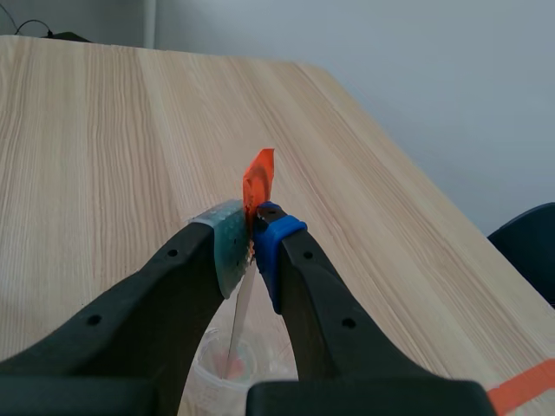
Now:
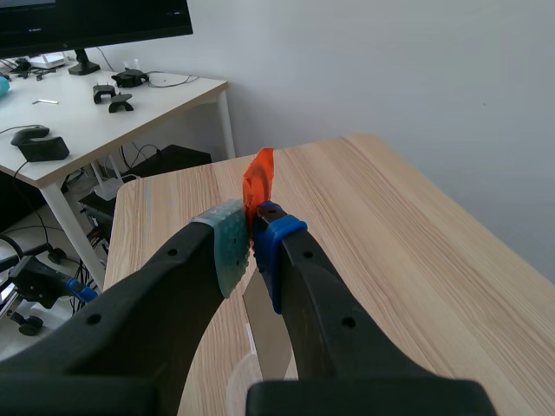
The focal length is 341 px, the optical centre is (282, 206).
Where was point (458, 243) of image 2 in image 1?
[409, 190]
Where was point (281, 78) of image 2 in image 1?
out of view
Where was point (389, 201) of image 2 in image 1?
[343, 137]
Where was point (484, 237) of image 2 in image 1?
[431, 189]
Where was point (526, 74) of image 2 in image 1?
[478, 51]
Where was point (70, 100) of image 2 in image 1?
out of view
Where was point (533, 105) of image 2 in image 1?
[474, 85]
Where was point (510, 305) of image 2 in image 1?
[455, 254]
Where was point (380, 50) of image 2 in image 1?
out of view
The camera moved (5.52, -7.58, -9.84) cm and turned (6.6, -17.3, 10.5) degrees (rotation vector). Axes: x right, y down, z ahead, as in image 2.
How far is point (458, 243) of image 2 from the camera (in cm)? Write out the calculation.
Same point in image 1: (409, 190)
Lens distortion: small
With the camera's turn undone = (409, 190) rotated by (-6.6, 17.3, -10.5) degrees = (542, 192)
Parallax in x = 542 - 458 = 84 px
Pixels from centre = 542 - 282 = 260 px
Depth = (focal length * move right - pixels from centre * move ahead) / parallax = (341 * 5.52 - 260 * (-9.84)) / 84 = (1882.32 - (-2558.4)) / 84 = 4440.72 / 84 = 52.9 cm
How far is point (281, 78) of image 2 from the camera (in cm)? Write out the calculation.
Same point in image 1: out of view, so can't triangulate
Estimated depth ≈ 113.2 cm
